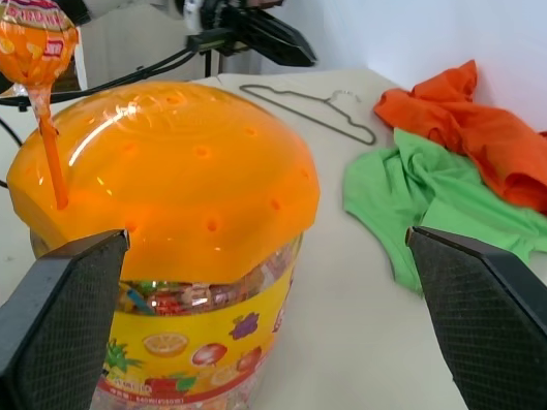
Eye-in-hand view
**How far from the camera would you say the surface at (520,41) is?**
About 69.7 centimetres

**What's the distance to the surface at (79,283) from the camera position?**
About 7.1 centimetres

**Camera distance of the surface at (453,187)?**
About 56.7 centimetres

**The surface at (361,170) is how far from the camera?**
About 57.9 centimetres

**Let me know whether the surface at (484,361) is farther from the camera than 3 centimetres. (Y/N)**
Y

**Of the surface at (208,369) and the surface at (89,271), which has the smaller depth?**
The surface at (89,271)

